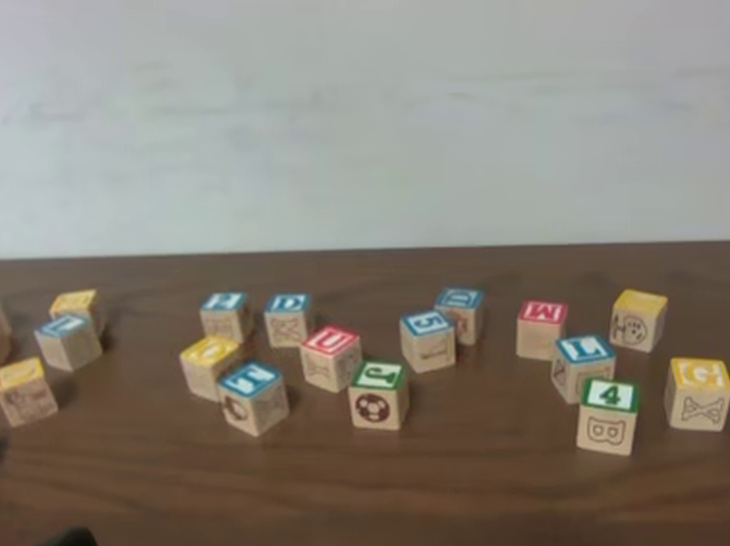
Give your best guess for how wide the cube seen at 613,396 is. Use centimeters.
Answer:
2.9 centimeters.
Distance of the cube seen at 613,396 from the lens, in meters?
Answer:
0.346 meters.
